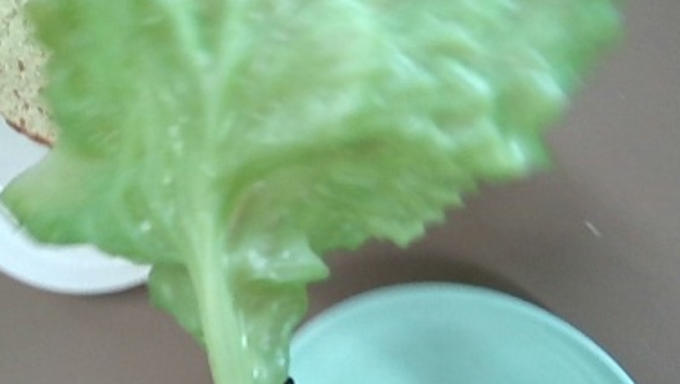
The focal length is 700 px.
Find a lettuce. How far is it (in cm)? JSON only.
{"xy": [326, 4], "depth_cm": 11.0}
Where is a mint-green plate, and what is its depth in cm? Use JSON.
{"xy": [451, 381], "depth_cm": 32.3}
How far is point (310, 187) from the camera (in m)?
0.127
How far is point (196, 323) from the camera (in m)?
0.132
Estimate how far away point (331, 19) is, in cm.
11.0
